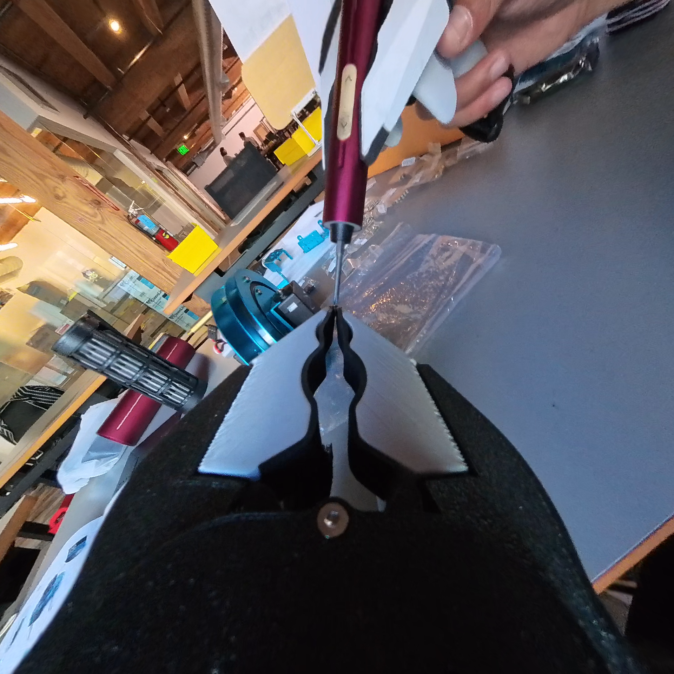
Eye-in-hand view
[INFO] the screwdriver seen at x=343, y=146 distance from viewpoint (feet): 0.4
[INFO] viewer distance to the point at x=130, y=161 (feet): 16.2
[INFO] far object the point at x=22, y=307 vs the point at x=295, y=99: point at x=22, y=307
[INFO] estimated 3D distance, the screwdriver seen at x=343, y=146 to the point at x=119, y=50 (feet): 25.1
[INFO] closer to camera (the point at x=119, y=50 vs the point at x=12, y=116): point at x=12, y=116
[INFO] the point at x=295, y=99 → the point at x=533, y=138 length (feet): 4.0
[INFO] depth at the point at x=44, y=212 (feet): 10.5
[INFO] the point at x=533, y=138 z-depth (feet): 1.0
